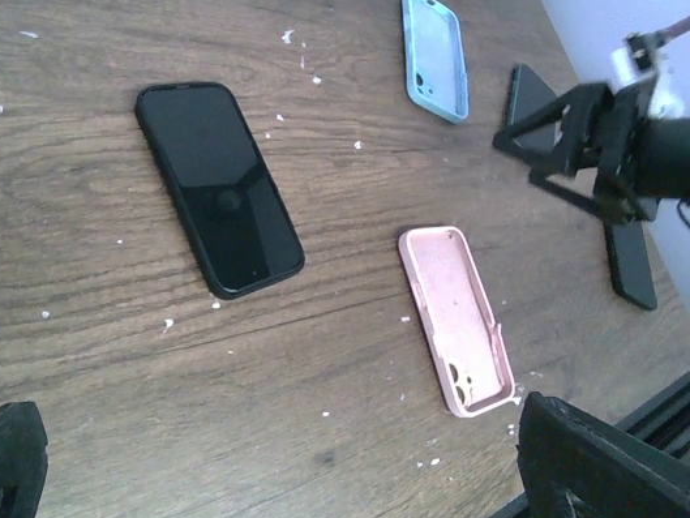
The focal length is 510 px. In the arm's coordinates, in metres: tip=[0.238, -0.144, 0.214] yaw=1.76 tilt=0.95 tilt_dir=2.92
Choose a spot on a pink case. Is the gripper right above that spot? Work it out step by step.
Pink case: pixel (462, 328)
Going straight down, the gripper lands at: (87, 454)
Offset right in the image ≈ 0.287 m
Offset up in the image ≈ 0.100 m
Image right, in the arm's axes = (cos(yaw), sin(yaw)) = (cos(1.76), sin(1.76)) = (-0.188, 0.982)
Image up, in the arm's axes = (-sin(yaw), cos(yaw)) = (-0.982, -0.188)
Move = offset right * image right + offset up * image up = 0.287 * (-0.188, 0.982) + 0.100 * (-0.982, -0.188) = (-0.152, 0.263) m
New position = tip + move = (0.238, -0.144) + (-0.152, 0.263) = (0.086, 0.119) m
Length of the move = sqrt((-0.152)^2 + 0.263^2) = 0.304 m
Lined up (within 0.02 m)? 0.304 >= 0.02, so no
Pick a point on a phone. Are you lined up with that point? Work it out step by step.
Phone: pixel (236, 221)
Going straight down, the gripper lands at: (87, 454)
Offset right in the image ≈ 0.074 m
Offset up in the image ≈ 0.145 m
Image right, in the arm's axes = (cos(yaw), sin(yaw)) = (cos(1.76), sin(1.76)) = (-0.188, 0.982)
Image up, in the arm's axes = (-sin(yaw), cos(yaw)) = (-0.982, -0.188)
Move = offset right * image right + offset up * image up = 0.074 * (-0.188, 0.982) + 0.145 * (-0.982, -0.188) = (-0.156, 0.045) m
New position = tip + move = (0.238, -0.144) + (-0.156, 0.045) = (0.082, -0.099) m
Length of the move = sqrt((-0.156)^2 + 0.045^2) = 0.162 m
Lined up (within 0.02 m)? 0.162 >= 0.02, so no
